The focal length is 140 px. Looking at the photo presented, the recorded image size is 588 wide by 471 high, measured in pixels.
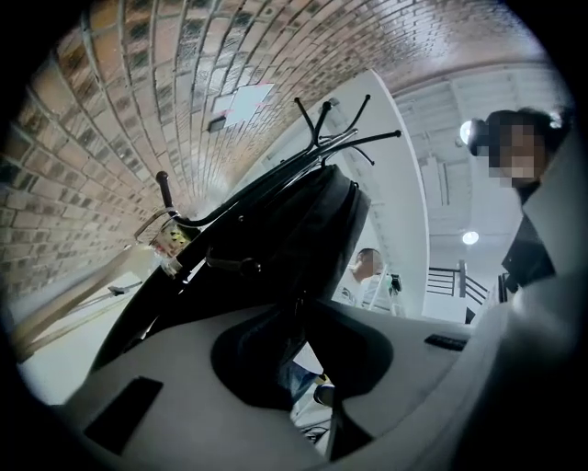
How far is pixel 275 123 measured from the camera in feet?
3.307

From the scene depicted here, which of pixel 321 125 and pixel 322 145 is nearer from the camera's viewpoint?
pixel 321 125

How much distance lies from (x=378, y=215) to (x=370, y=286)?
1071mm

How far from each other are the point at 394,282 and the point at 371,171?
153.6 cm

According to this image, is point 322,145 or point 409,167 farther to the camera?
point 409,167

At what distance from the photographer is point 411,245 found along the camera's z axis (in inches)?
68.58

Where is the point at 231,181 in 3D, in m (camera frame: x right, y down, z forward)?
(-1.111, -0.896, 2.185)

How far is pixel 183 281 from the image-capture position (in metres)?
0.154

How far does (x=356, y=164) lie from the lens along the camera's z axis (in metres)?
1.572

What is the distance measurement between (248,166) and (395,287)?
2.855 m

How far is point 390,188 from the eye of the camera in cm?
144.7

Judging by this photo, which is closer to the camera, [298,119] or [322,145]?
[322,145]

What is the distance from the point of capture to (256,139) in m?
1.125

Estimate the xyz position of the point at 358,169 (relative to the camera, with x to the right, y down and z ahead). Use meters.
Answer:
(0.815, -0.823, 1.605)

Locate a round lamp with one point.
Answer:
[471, 237]

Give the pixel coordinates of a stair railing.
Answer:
(450, 280)

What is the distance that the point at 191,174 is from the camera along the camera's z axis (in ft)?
2.806

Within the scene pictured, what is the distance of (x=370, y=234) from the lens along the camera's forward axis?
218.5 centimetres

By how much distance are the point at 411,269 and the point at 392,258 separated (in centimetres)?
40.8
